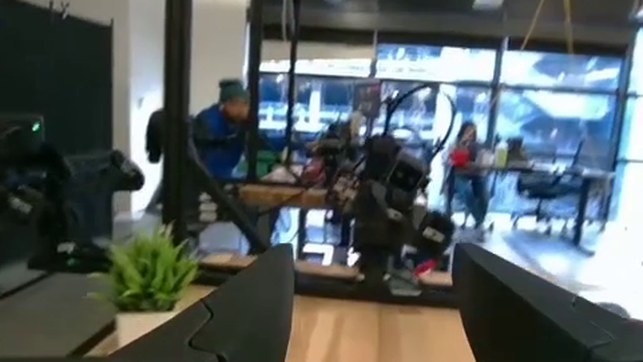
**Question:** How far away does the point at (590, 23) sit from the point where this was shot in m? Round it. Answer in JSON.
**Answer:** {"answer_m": 4.3}

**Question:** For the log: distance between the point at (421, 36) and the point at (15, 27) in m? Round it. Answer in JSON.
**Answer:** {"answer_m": 3.5}

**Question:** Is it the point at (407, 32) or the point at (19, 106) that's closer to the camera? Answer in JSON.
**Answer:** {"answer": "point at (19, 106)"}

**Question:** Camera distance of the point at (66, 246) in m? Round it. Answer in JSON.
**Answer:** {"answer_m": 0.8}

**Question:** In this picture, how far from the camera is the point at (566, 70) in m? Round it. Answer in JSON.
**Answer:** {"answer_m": 4.4}

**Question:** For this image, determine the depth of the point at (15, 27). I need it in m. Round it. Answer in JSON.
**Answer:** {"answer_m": 2.9}

